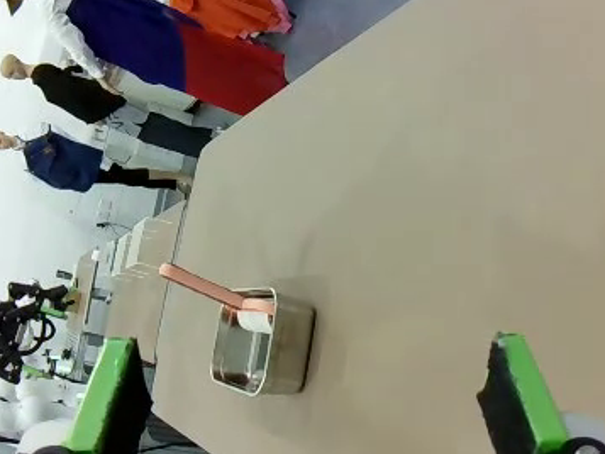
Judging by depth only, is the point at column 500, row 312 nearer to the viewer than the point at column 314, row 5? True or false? true
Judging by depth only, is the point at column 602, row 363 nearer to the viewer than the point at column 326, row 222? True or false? true
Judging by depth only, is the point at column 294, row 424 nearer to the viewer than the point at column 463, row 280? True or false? false
